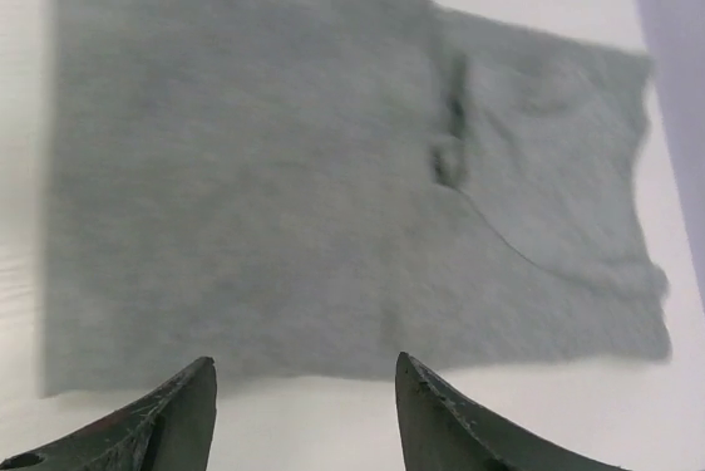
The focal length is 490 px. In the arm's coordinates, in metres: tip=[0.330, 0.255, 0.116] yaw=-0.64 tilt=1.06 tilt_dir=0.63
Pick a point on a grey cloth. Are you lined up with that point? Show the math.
Grey cloth: at (254, 211)
Going straight down, the gripper lands at: (213, 365)
Offset right in the picture ≈ 0.017 m
Offset up in the picture ≈ 0.076 m
Picture right, in the arm's axes = (cos(yaw), sin(yaw)) = (cos(-0.64), sin(-0.64)) = (0.802, -0.597)
Picture up, in the arm's axes = (-sin(yaw), cos(yaw)) = (0.597, 0.802)
Move = offset right × picture right + offset up × picture up = 0.017 × (0.802, -0.597) + 0.076 × (0.597, 0.802) = (0.059, 0.051) m
New position = tip + move = (0.330, 0.255) + (0.059, 0.051) = (0.389, 0.306) m
Distance to move = √(0.059² + 0.051²) = 0.078 m
Lined up (within 0.02 m)? 0.078 ≥ 0.02, so no
